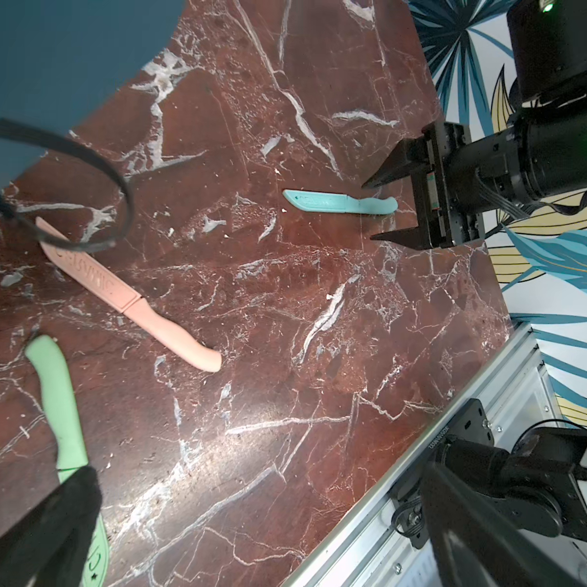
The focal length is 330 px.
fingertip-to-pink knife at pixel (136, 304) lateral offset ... 10 centimeters to the left.
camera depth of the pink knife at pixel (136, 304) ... 26 centimeters.
